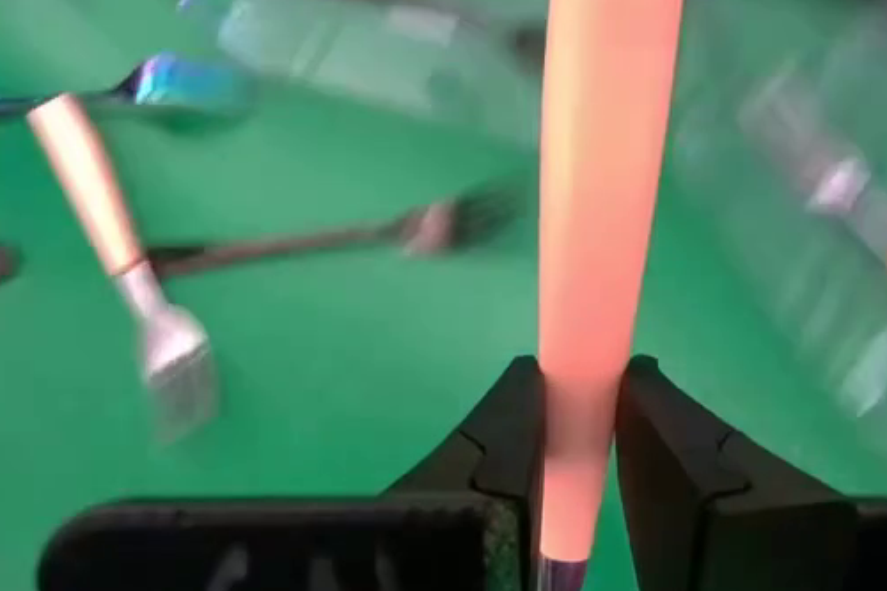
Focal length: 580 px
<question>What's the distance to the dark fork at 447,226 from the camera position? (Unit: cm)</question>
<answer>28.2 cm</answer>
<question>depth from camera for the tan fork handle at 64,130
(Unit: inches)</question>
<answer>11.8 in</answer>
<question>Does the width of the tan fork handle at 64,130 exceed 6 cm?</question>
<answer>No</answer>
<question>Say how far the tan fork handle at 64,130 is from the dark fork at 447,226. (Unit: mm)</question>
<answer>213 mm</answer>
